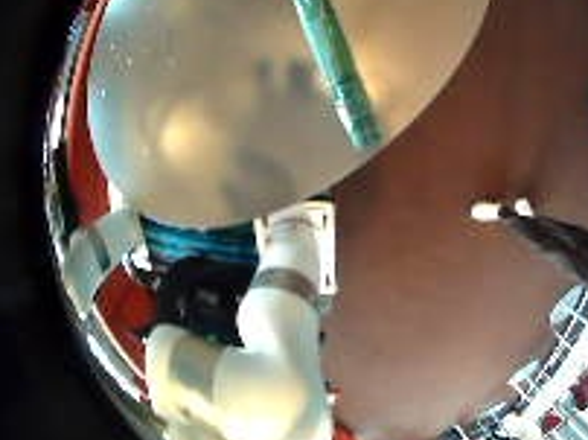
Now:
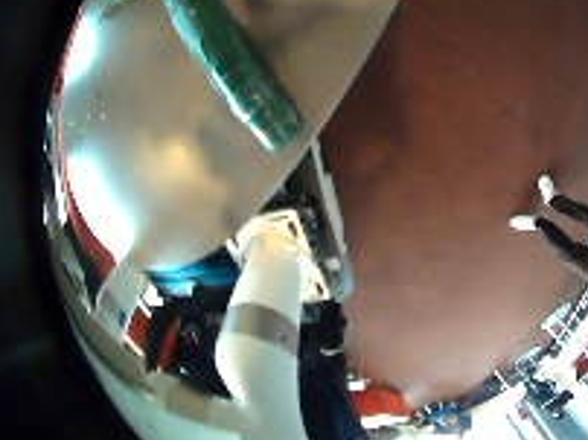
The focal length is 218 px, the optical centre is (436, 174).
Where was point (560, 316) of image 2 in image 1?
[528, 372]
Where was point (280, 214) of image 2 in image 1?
[319, 205]
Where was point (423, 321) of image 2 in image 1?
[390, 360]
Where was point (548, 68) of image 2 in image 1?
[535, 130]
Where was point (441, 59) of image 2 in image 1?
[444, 111]
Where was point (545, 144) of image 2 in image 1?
[526, 193]
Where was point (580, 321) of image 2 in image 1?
[549, 378]
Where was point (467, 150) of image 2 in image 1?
[455, 194]
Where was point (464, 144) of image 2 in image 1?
[453, 188]
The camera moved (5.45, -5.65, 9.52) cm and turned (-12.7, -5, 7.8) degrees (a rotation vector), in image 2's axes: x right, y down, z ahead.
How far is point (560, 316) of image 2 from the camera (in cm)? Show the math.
In image 1: (528, 372)
Lens distortion: too large to triangulate
Depth ≈ 274.1 cm
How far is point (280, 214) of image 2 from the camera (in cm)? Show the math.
In image 1: (319, 205)
Lens distortion: too large to triangulate
Depth ≈ 26.3 cm
